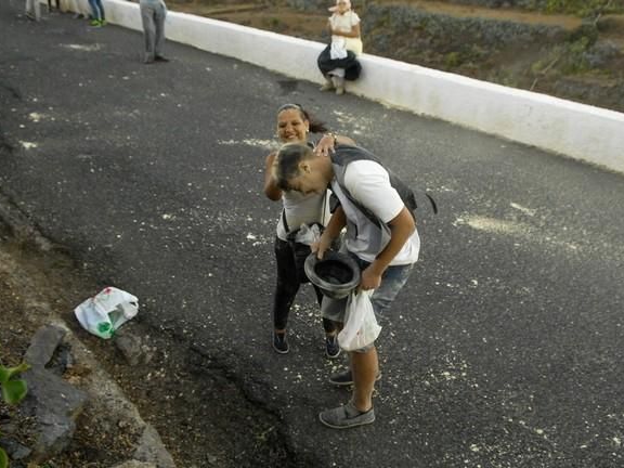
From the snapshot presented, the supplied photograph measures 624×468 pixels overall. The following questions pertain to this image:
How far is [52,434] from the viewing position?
261cm

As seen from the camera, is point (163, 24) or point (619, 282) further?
point (163, 24)

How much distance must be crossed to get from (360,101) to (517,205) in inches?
139

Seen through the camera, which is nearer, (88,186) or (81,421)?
(81,421)

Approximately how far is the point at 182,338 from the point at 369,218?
1677 millimetres

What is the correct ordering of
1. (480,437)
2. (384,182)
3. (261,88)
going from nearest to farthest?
(384,182) < (480,437) < (261,88)

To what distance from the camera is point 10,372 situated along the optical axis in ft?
6.58

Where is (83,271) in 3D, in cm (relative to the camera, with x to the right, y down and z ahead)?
(-164, 27, 426)

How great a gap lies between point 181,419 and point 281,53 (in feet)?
25.2

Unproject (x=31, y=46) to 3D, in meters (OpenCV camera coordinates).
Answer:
(-4.91, -3.30, 10.39)

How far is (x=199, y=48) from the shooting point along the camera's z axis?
1150cm

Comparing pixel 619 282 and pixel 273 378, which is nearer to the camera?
pixel 273 378

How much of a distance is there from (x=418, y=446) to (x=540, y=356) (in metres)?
1.12

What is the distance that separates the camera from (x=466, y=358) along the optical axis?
141 inches

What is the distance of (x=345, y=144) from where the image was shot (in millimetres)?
2716

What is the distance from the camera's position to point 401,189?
8.75ft

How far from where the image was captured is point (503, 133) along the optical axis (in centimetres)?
706

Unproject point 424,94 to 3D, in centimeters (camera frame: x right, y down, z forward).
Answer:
(150, -186, 779)

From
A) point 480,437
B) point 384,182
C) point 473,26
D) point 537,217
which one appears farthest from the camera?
point 473,26

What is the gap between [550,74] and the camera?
11.7 meters

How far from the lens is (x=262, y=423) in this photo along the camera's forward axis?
311cm

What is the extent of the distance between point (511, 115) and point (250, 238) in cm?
383

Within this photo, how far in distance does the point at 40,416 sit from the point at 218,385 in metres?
0.97
